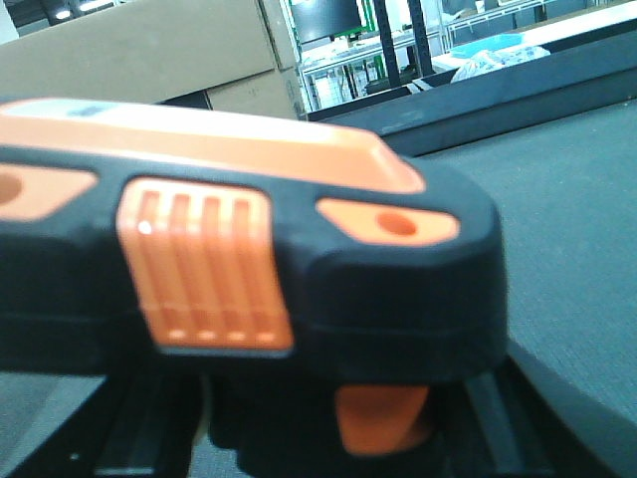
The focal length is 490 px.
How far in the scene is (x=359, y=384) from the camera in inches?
2.97

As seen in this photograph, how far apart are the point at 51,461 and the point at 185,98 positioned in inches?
27.49

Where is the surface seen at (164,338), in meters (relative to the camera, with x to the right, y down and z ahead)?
(-0.021, 0.015, 0.066)

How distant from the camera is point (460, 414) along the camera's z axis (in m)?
0.082

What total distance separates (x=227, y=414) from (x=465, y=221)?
0.194 ft

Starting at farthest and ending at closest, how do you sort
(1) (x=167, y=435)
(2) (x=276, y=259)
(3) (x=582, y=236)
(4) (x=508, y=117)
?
(4) (x=508, y=117), (3) (x=582, y=236), (1) (x=167, y=435), (2) (x=276, y=259)

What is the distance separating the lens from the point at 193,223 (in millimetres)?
62

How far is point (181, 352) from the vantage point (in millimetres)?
67

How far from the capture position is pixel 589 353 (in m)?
0.263

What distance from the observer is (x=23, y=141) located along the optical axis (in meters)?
0.069

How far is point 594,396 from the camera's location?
24.4 centimetres

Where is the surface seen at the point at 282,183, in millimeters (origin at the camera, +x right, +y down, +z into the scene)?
(-5, -6, 69)

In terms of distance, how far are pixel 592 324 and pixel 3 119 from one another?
0.298 m

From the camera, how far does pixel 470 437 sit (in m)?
0.076

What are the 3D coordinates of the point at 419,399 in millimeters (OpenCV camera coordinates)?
(16, 29, 82)

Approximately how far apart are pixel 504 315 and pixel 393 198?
2.3 centimetres

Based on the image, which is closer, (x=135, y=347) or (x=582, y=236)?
(x=135, y=347)

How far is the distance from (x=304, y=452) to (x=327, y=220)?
0.032m

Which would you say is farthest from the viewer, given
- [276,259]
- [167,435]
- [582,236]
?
[582,236]

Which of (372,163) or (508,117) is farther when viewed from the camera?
(508,117)

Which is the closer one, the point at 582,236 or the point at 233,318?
the point at 233,318

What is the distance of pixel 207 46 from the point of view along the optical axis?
690 millimetres

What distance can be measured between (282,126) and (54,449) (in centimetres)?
6.2
